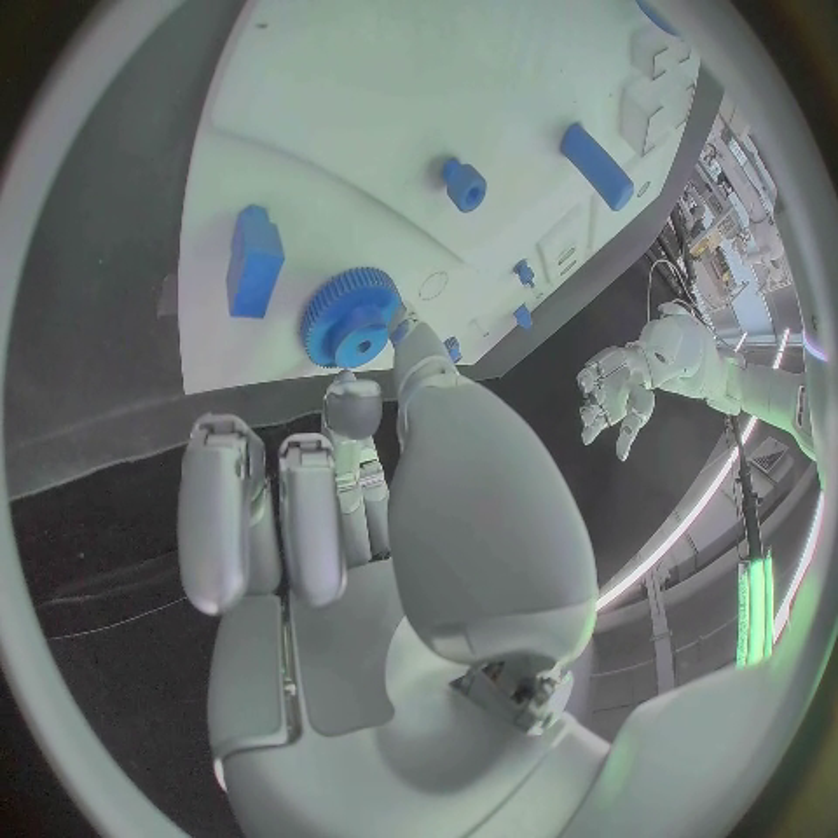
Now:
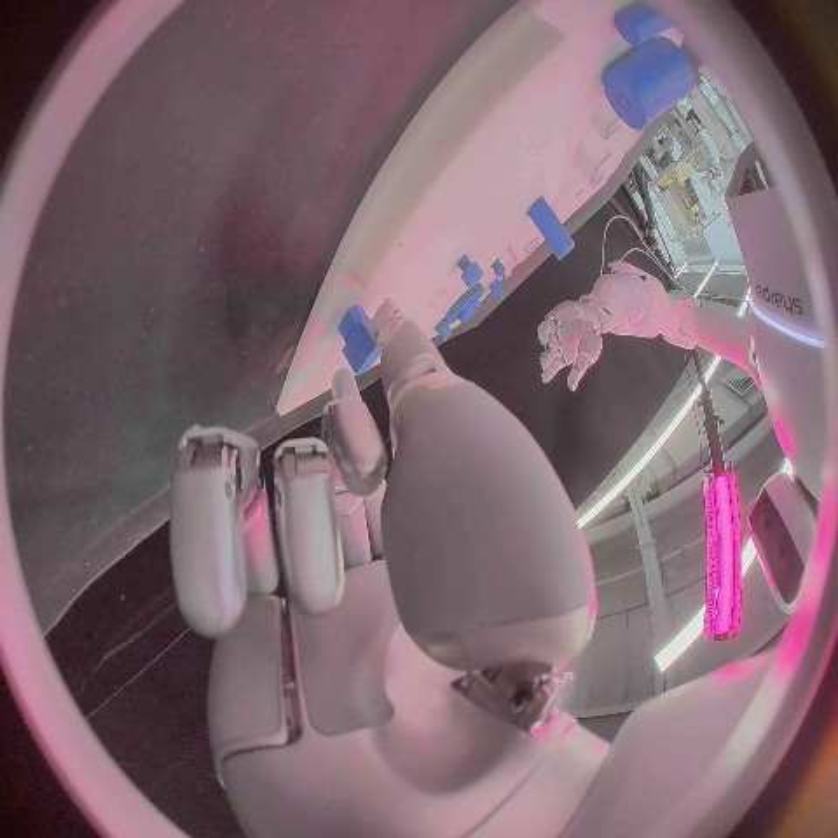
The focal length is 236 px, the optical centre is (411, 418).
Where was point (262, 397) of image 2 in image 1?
[154, 354]
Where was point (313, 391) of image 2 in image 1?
[238, 376]
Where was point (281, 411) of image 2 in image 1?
[191, 389]
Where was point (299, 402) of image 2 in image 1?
[217, 385]
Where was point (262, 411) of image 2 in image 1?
[164, 379]
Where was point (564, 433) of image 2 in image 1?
[587, 510]
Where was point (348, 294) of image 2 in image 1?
[229, 178]
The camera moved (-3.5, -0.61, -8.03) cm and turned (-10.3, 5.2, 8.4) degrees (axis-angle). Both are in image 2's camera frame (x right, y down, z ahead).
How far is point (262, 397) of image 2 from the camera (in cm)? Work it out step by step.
In image 1: (154, 354)
Lens distortion: too large to triangulate
Depth by eye ~ 13.5 cm
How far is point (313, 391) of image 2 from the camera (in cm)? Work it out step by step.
In image 1: (238, 376)
Lens distortion: too large to triangulate
Depth by eye ~ 18.2 cm
